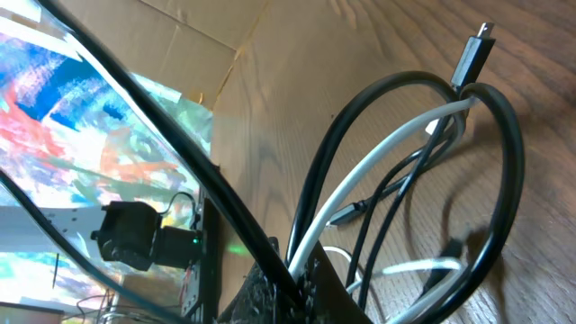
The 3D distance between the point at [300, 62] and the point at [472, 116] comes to 30.6 cm.
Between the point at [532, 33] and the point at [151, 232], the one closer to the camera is the point at [532, 33].
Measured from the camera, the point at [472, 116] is 18.0 cm away.
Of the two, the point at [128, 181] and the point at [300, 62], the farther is the point at [128, 181].
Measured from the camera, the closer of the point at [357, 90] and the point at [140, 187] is the point at [357, 90].
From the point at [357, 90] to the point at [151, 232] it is 35.4 cm.
